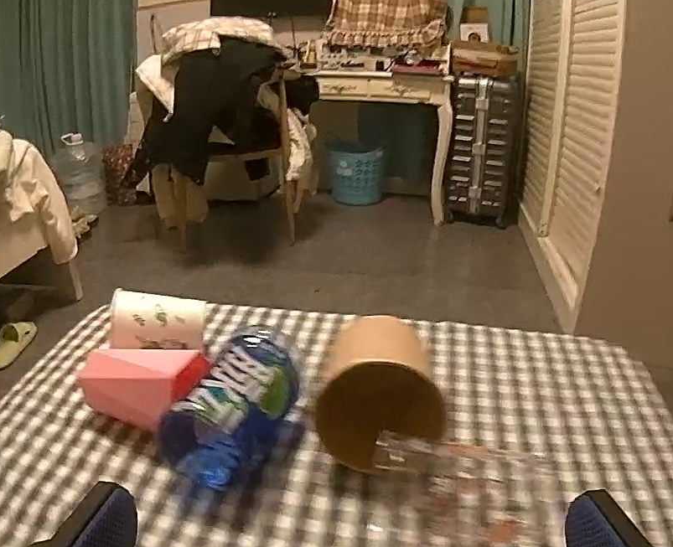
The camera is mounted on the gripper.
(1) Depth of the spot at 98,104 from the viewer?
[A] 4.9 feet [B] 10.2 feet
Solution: B
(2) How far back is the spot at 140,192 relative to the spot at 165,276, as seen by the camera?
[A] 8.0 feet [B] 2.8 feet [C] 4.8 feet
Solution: B
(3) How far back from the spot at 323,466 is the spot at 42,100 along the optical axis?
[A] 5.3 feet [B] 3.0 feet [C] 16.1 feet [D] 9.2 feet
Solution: D
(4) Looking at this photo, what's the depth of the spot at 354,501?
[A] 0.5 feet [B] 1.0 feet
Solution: B
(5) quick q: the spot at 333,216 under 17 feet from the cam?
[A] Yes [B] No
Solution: A
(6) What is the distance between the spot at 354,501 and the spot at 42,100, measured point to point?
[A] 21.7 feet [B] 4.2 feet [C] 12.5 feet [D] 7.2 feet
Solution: C
